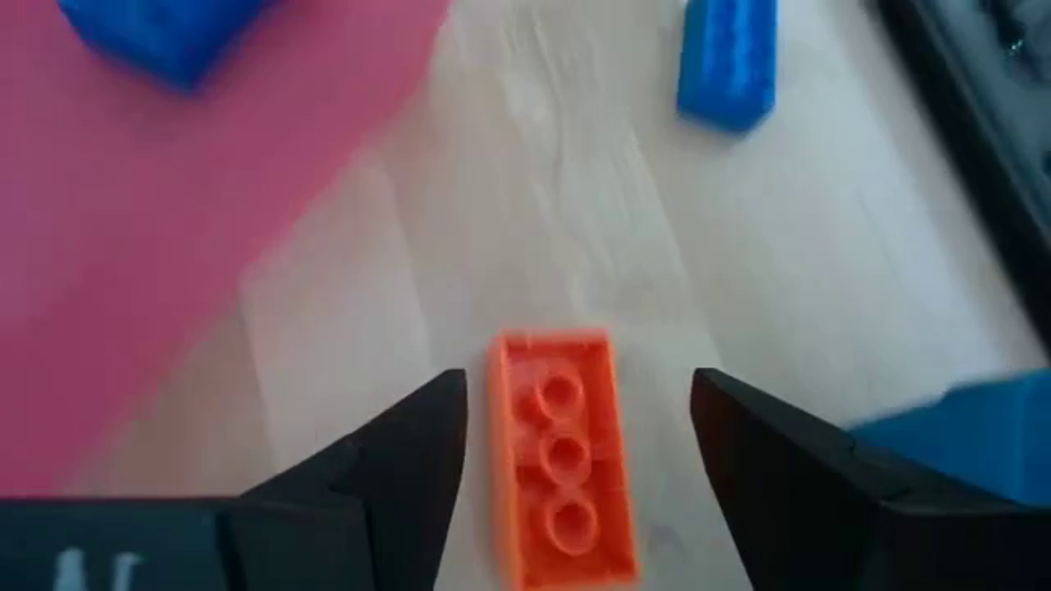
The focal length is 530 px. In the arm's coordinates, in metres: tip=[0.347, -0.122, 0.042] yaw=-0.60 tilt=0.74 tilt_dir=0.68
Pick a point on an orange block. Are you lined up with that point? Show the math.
Orange block: pixel (564, 463)
Spot straight below the gripper: (536, 411)
Offset right in the picture ~ 0.008 m
Offset up in the picture ~ -0.013 m
Picture right, in the arm's axes = (cos(yaw), sin(yaw)) = (cos(-0.60), sin(-0.60)) = (0.825, -0.565)
Picture up, in the arm's axes = (-sin(yaw), cos(yaw)) = (0.565, 0.825)
Move = offset right * picture right + offset up * picture up = 0.008 * (0.825, -0.565) + (-0.013) * (0.565, 0.825) = (-0.001, -0.015) m
Goal = tip + move = (0.347, -0.122) + (-0.001, -0.015) = (0.346, -0.137) m
Length of the move = sqrt((-0.001)**2 + (-0.015)**2) = 0.015 m
Lined up (within 0.02 m)? 0.015 < 0.02, so yes
